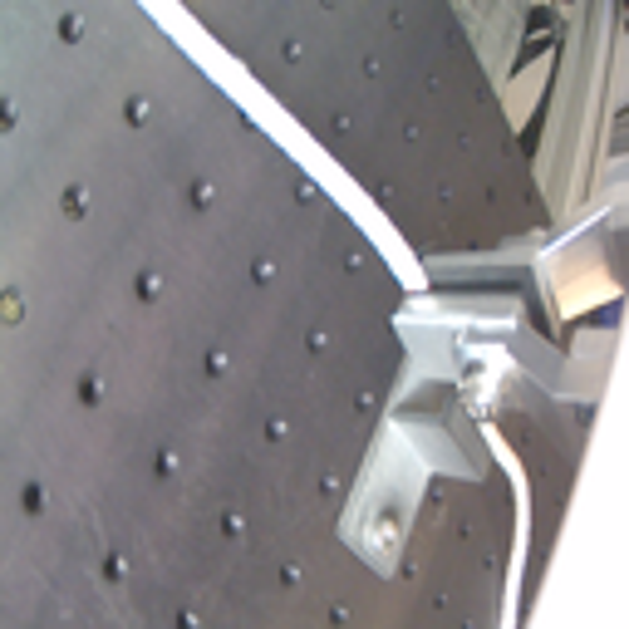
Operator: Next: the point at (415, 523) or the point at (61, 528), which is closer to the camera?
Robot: the point at (61, 528)
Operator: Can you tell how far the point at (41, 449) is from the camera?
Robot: 4.4 in
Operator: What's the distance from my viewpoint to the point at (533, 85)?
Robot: 37.9 in
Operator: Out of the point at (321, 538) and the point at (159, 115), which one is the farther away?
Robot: the point at (321, 538)
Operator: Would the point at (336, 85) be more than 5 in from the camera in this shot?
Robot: yes
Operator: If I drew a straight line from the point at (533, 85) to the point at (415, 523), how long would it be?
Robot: 38.3 in
